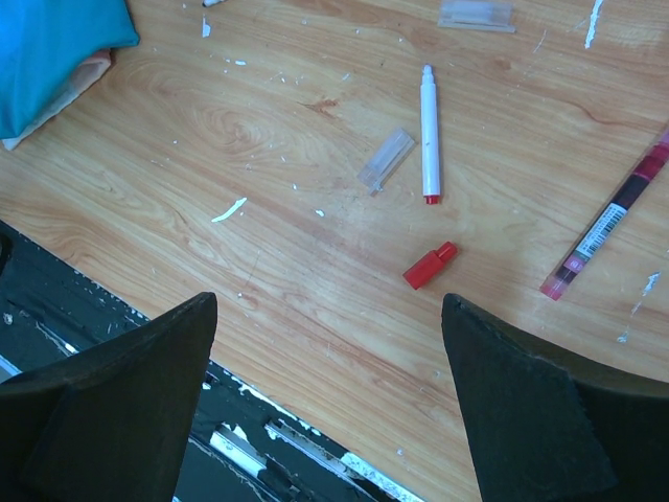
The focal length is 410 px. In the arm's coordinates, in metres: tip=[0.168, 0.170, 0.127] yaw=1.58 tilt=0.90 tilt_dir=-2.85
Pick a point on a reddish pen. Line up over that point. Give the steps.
Reddish pen: pixel (651, 164)
Going straight down, the gripper lands at: (382, 276)
Gap right in the picture ≈ 0.141 m
Gap up in the picture ≈ 0.063 m
Picture right, in the arm's axes = (cos(yaw), sin(yaw)) = (cos(1.58), sin(1.58)) = (-0.009, 1.000)
Picture up, in the arm's axes = (-sin(yaw), cos(yaw)) = (-1.000, -0.009)
Move = gap right × picture right + gap up × picture up = 0.141 × (-0.009, 1.000) + 0.063 × (-1.000, -0.009) = (-0.064, 0.140) m
New position = tip + move = (0.168, 0.170) + (-0.064, 0.140) = (0.104, 0.310) m
Length of the move = √((-0.064)² + 0.140²) = 0.154 m
Lined up before the move (within 0.02 m)? 0.154 ≥ 0.02, so no
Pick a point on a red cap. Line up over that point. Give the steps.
Red cap: pixel (435, 260)
Going straight down, the gripper lands at: (382, 276)
Gap right in the picture ≈ 0.034 m
Gap up in the picture ≈ 0.012 m
Picture right, in the arm's axes = (cos(yaw), sin(yaw)) = (cos(1.58), sin(1.58)) = (-0.009, 1.000)
Picture up, in the arm's axes = (-sin(yaw), cos(yaw)) = (-1.000, -0.009)
Move = gap right × picture right + gap up × picture up = 0.034 × (-0.009, 1.000) + 0.012 × (-1.000, -0.009) = (-0.012, 0.034) m
New position = tip + move = (0.168, 0.170) + (-0.012, 0.034) = (0.156, 0.204) m
Length of the move = √((-0.012)² + 0.034²) = 0.036 m
Lined up before the move (within 0.02 m)? 0.036 ≥ 0.02, so no
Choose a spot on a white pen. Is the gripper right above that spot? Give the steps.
White pen: pixel (429, 89)
Going straight down, the gripper lands at: (382, 276)
Gap right in the picture ≈ 0.030 m
Gap up in the picture ≈ 0.114 m
Picture right, in the arm's axes = (cos(yaw), sin(yaw)) = (cos(1.58), sin(1.58)) = (-0.009, 1.000)
Picture up, in the arm's axes = (-sin(yaw), cos(yaw)) = (-1.000, -0.009)
Move = gap right × picture right + gap up × picture up = 0.030 × (-0.009, 1.000) + 0.114 × (-1.000, -0.009) = (-0.114, 0.029) m
New position = tip + move = (0.168, 0.170) + (-0.114, 0.029) = (0.054, 0.199) m
Length of the move = √((-0.114)² + 0.029²) = 0.118 m
Lined up (within 0.02 m)? 0.118 ≥ 0.02, so no
